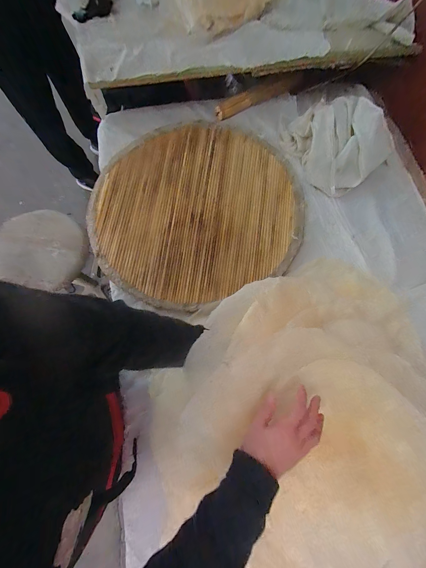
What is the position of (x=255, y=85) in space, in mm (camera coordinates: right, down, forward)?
(135, -634, 704)

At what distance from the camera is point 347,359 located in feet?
1.411

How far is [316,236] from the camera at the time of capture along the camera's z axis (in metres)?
0.647

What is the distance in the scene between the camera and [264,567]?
0.387m

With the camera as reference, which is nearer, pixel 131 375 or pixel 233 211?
pixel 131 375

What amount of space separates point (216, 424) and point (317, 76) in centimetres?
103.7

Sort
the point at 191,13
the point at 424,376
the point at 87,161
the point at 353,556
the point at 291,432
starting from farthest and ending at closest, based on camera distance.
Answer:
the point at 87,161, the point at 191,13, the point at 424,376, the point at 353,556, the point at 291,432

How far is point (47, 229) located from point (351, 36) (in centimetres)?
119.8

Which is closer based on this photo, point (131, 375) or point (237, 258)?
point (131, 375)

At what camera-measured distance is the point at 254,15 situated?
0.645 metres

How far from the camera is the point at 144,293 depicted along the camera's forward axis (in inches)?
22.60

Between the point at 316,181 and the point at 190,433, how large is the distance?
746mm

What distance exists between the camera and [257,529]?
26.4 centimetres

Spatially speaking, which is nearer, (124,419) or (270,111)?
(124,419)

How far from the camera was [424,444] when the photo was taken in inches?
15.07

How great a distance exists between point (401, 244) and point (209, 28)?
81.3cm

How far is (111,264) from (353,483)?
69.6 centimetres

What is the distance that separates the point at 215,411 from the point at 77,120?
63.50 inches

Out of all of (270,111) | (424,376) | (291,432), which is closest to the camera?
(291,432)

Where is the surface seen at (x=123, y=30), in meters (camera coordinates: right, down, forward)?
(-0.264, -0.745, 0.644)

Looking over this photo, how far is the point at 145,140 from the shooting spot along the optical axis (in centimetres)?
73.8

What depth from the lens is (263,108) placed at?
2.548 ft

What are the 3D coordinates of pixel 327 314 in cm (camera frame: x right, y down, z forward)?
(24.2, 6.4, 46.7)
